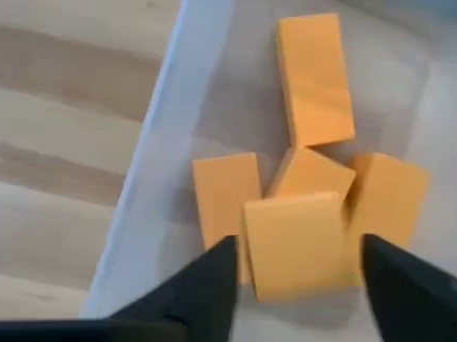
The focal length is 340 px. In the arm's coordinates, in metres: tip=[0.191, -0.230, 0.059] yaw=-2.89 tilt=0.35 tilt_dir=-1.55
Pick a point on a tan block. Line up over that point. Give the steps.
Tan block: pixel (310, 174)
Spot straight below the gripper: (279, 224)
Offset right in the picture ≈ 0.011 m
Offset up in the picture ≈ 0.025 m
Picture right, in the arm's axes = (cos(yaw), sin(yaw)) = (cos(-2.89), sin(-2.89)) = (-0.969, -0.249)
Picture up, in the arm's axes = (-sin(yaw), cos(yaw)) = (0.249, -0.969)
Move = offset right × picture right + offset up × picture up = 0.011 × (-0.969, -0.249) + 0.025 × (0.249, -0.969) = (-0.004, -0.027) m
New position = tip + move = (0.191, -0.230) + (-0.004, -0.027) = (0.187, -0.257) m
Distance to move = √((-0.004)² + (-0.027)²) = 0.027 m
Lined up already (within 0.02 m)? 0.027 ≥ 0.02, so no
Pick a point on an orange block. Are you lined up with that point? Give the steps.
Orange block: pixel (312, 64)
Spot straight below the gripper: (279, 224)
Offset right in the picture ≈ 0.014 m
Offset up in the picture ≈ 0.077 m
Picture right, in the arm's axes = (cos(yaw), sin(yaw)) = (cos(-2.89), sin(-2.89)) = (-0.969, -0.249)
Picture up, in the arm's axes = (-sin(yaw), cos(yaw)) = (0.249, -0.969)
Move = offset right × picture right + offset up × picture up = 0.014 × (-0.969, -0.249) + 0.077 × (0.249, -0.969) = (0.006, -0.078) m
New position = tip + move = (0.191, -0.230) + (0.006, -0.078) = (0.197, -0.308) m
Distance to move = √(0.006² + (-0.078)²) = 0.078 m
Lined up (within 0.02 m)? 0.078 ≥ 0.02, so no
